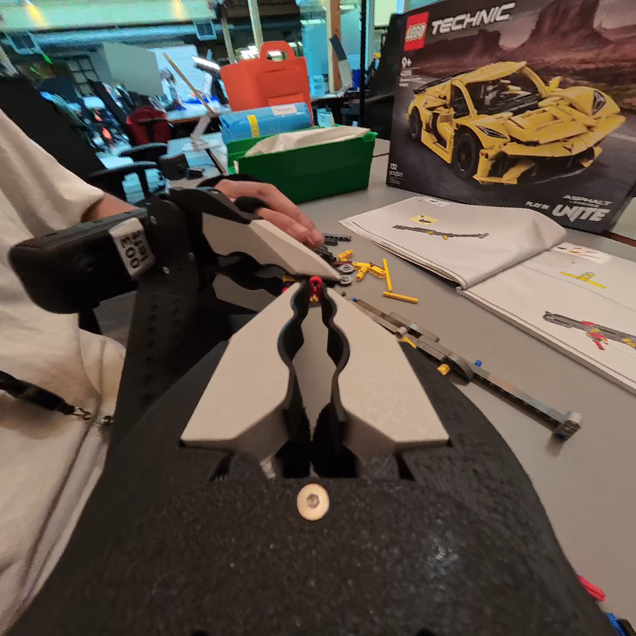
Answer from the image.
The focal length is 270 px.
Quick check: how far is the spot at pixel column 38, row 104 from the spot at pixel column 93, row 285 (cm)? ~150.6 cm
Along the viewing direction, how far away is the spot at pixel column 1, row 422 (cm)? ~17.9 cm
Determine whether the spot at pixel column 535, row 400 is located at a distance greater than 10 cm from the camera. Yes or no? yes
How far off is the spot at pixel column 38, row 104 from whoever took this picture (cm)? ~103.4 cm
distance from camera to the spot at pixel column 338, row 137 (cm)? ~52.3 cm
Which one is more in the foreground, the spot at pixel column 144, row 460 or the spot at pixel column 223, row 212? the spot at pixel column 144, row 460
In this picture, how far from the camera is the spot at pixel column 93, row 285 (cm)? ~17.2 cm
